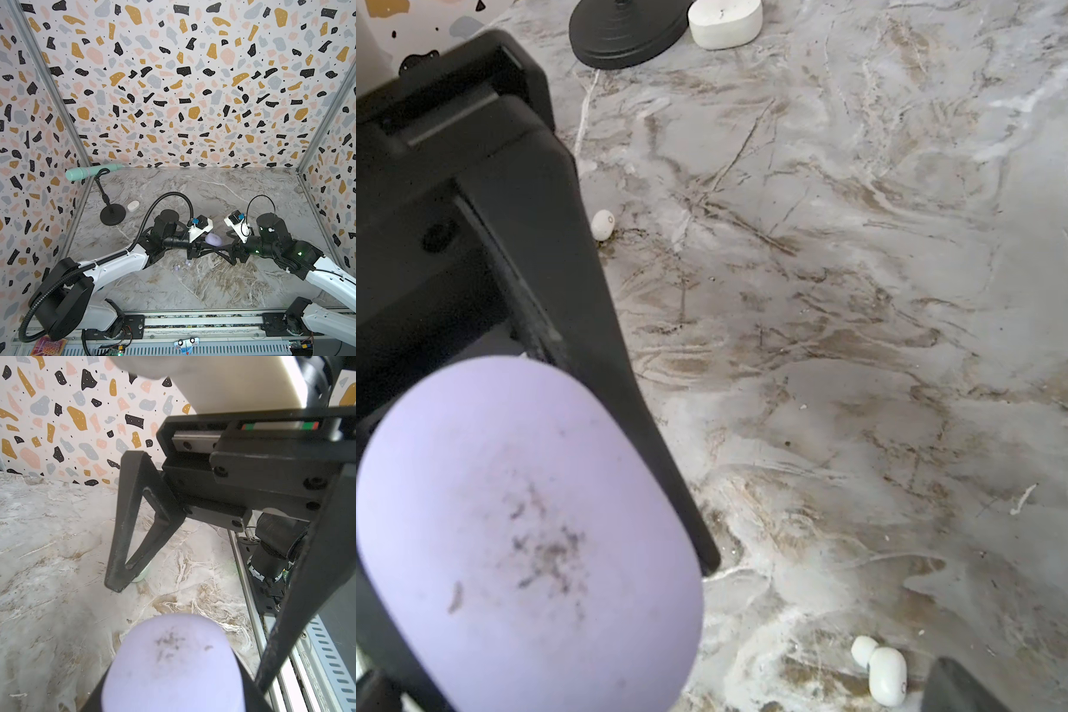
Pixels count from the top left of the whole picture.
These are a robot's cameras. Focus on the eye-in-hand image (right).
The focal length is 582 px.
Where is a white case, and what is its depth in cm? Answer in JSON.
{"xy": [725, 22], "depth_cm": 46.1}
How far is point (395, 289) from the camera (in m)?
0.111
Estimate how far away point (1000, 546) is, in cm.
26.9
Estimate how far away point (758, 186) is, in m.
0.405
